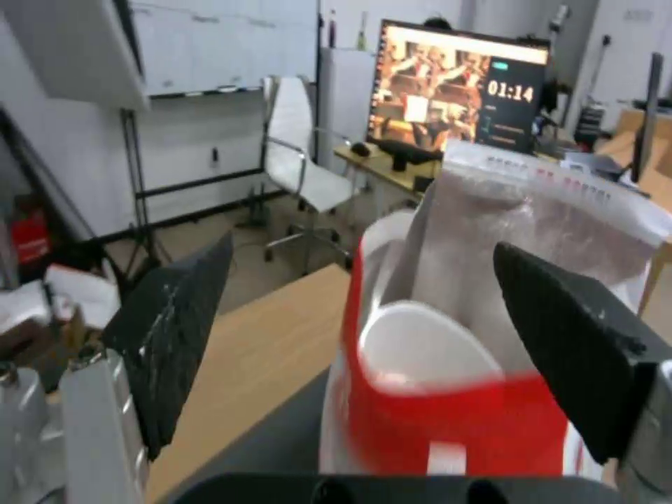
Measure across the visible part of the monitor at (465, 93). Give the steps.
Physical size ~ 61.3 cm
Opposite edges: (374, 81), (537, 103)
Apparent size = sqrt((537 - 374)**2 + (103 - 81)**2) = 164 px
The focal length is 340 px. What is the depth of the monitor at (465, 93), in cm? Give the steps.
Distance = focal length * physical size / apparent size = 340 * 61.3 / 164 = 127.1 cm
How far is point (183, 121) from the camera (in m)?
2.643
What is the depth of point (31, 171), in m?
1.988
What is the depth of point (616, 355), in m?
0.075
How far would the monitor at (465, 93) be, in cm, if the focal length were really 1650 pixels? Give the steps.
Distance = focal length * physical size / apparent size = 1650 * 61.3 / 164 = 616.7 cm
